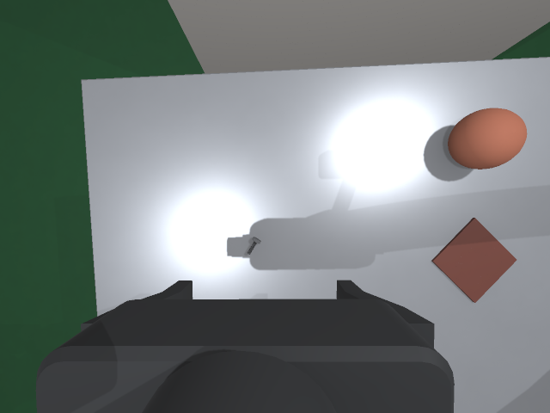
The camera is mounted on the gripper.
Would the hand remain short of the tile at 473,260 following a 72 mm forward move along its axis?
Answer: yes
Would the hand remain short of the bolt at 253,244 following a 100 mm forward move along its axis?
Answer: no
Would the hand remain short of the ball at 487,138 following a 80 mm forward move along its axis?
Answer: no
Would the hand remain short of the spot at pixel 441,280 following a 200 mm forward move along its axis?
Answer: no
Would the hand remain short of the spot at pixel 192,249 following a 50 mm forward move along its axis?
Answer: yes
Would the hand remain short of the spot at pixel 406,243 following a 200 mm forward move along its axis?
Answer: no
